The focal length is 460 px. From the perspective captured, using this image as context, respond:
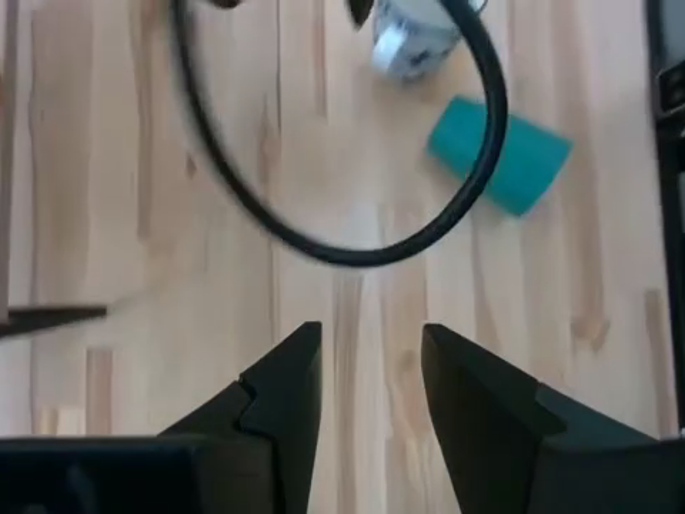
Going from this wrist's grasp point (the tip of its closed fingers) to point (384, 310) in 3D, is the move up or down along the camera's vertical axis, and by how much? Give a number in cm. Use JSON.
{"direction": "down", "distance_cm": 2.9}

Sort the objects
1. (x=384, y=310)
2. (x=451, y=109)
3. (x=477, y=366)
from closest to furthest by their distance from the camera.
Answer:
(x=477, y=366)
(x=451, y=109)
(x=384, y=310)

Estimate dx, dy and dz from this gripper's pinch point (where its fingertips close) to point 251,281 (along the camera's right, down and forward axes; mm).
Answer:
(-90, 3, 308)

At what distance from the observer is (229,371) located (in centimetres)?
40.9

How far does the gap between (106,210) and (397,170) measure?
10.63 inches

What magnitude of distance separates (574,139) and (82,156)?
464mm

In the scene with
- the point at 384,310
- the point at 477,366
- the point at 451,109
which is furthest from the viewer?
the point at 384,310

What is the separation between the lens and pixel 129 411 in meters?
0.400

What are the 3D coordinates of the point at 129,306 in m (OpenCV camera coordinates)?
(-0.191, 0.044, 0.408)

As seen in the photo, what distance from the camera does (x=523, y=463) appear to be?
62 millimetres

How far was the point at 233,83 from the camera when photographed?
0.433m

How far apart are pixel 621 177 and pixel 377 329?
27.8 cm

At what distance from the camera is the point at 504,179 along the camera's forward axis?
14.89 inches

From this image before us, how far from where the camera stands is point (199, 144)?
1.396 ft

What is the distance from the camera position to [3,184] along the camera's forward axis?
271mm

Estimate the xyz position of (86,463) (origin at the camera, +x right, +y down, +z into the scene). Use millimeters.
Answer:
(-20, 16, 35)

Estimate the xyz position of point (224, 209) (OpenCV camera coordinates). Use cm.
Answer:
(-10.8, -4.4, 42.2)

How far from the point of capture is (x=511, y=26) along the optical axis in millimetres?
455

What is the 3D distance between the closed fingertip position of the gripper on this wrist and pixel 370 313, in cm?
31.4

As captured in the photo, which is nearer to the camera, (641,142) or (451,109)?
(451,109)

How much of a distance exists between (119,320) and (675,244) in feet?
1.718

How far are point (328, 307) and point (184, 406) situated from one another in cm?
15.4

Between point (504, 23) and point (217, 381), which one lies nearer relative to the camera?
point (217, 381)

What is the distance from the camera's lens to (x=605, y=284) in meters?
0.438

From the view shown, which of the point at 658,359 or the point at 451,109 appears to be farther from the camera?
the point at 658,359

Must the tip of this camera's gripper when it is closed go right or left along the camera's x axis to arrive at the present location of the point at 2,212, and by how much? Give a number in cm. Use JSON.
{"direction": "left", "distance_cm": 21.2}

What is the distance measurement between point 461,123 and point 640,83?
216 mm
